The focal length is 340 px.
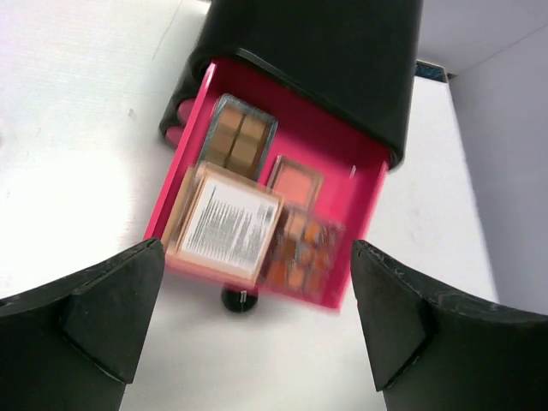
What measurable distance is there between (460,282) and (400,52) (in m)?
0.422

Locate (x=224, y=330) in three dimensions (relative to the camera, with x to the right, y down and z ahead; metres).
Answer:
(-0.046, 0.131, 0.362)

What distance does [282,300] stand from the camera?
1.315 ft

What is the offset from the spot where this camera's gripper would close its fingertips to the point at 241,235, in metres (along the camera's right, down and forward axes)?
(-0.014, 0.002, 0.095)

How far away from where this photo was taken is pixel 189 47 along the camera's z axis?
0.407 metres

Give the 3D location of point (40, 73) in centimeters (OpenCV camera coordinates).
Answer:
(-22.2, -13.3, 32.6)

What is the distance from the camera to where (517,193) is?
0.611 m

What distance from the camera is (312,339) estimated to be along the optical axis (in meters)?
0.409

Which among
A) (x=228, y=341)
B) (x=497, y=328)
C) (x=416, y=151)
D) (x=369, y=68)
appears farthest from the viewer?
(x=416, y=151)

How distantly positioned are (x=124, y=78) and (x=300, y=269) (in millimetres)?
277

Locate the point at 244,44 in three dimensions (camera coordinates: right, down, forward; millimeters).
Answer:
(-15, -107, 219)

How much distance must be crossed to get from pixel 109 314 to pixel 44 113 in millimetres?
304

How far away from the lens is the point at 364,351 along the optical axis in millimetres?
441

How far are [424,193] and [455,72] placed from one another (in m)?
0.310

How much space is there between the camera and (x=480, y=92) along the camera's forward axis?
66.0 cm

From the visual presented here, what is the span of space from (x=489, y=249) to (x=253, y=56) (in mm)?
613

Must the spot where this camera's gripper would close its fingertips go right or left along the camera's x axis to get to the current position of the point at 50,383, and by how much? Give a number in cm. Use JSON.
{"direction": "left", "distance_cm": 4.3}

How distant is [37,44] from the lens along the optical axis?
329 mm

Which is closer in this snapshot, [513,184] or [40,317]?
[40,317]

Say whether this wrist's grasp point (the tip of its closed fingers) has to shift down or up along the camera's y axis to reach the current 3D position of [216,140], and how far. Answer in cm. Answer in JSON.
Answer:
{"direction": "up", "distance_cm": 6.9}

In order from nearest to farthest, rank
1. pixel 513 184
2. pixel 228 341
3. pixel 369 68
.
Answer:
pixel 369 68, pixel 228 341, pixel 513 184

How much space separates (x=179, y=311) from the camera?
344mm

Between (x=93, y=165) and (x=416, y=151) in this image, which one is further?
(x=416, y=151)

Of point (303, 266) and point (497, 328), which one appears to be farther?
point (303, 266)

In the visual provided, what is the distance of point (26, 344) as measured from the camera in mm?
67

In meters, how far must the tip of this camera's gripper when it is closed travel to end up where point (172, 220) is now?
0.108

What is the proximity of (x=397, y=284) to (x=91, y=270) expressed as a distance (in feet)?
0.299
